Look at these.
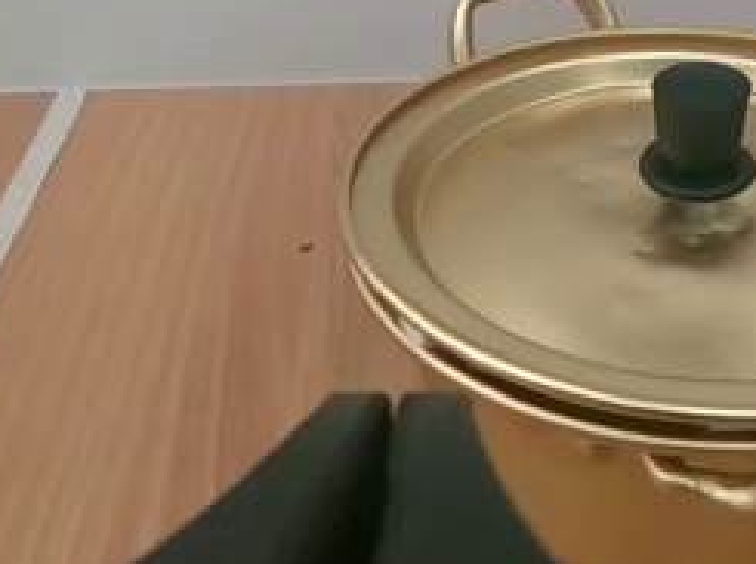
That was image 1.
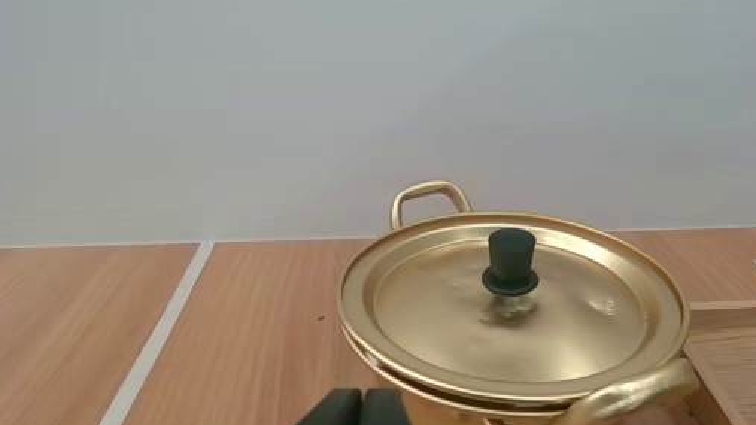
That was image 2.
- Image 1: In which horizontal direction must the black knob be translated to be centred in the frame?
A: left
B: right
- A
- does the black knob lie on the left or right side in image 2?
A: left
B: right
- B
